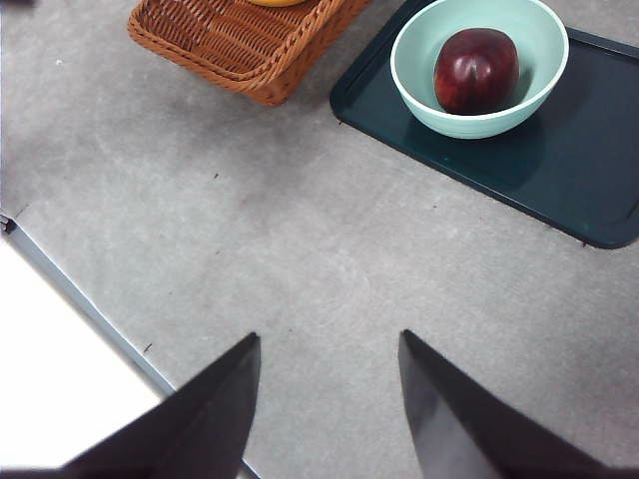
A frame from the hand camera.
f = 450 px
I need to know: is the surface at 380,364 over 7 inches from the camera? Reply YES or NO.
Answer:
YES
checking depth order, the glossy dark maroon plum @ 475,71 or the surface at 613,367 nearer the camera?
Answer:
the surface at 613,367
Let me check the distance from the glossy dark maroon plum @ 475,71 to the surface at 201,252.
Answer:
10.1 inches
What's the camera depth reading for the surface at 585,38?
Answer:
14.4 inches
